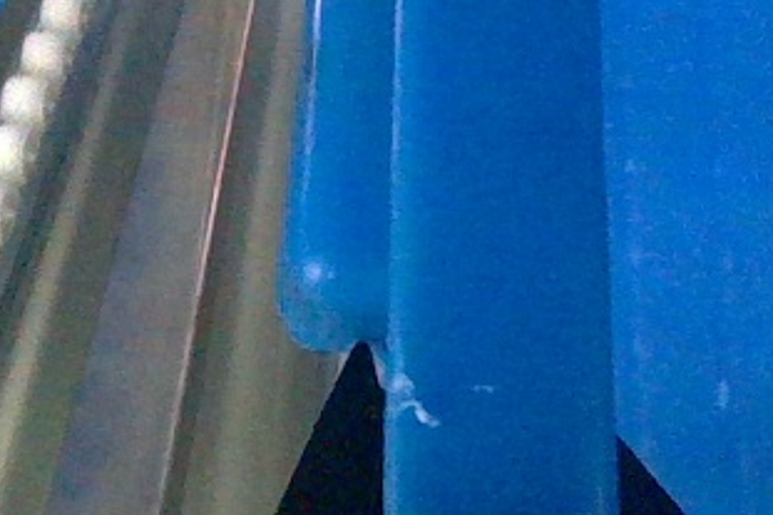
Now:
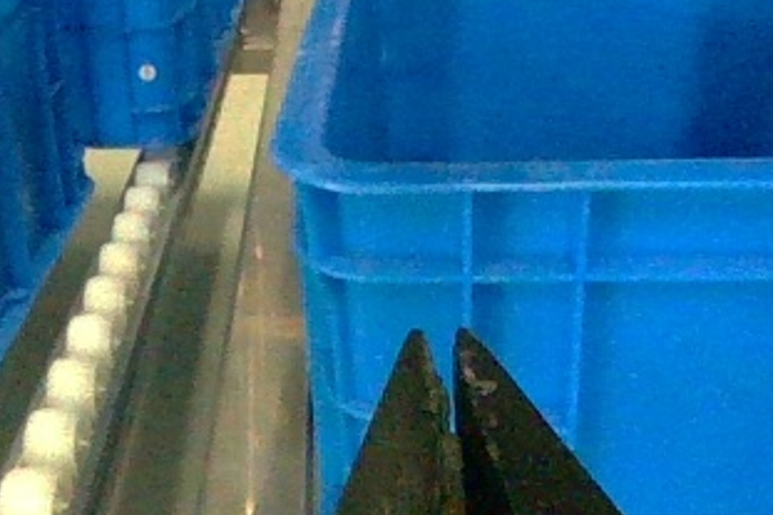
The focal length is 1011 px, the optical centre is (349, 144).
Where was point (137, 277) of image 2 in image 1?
[63, 74]
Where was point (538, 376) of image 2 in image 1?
hidden
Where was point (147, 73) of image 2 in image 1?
out of view
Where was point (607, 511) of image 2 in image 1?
on the gripper
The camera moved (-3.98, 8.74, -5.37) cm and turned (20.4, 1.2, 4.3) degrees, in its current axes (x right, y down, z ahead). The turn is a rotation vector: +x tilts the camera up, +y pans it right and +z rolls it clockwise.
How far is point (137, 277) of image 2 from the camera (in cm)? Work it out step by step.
Match in image 1: (63, 74)
Lens distortion: small
With the camera's turn undone = (63, 74) rotated by (-20.4, -1.2, -4.3) degrees = (36, 467)
Shift in y = 467 - 277 = 190 px
Pixels from centre = 467 - 144 = 323 px
Depth = (focal length · move down - pixels from centre · move ahead) / shift = (1011 · 8.74 - 323 · (-5.37)) / 190 = (8836.14 - (-1734.51)) / 190 = 10570.65 / 190 = 55.6 cm
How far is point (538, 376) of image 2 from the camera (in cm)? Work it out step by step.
Match in image 1: hidden, so can't triangulate
Depth by eye ≈ 27.1 cm
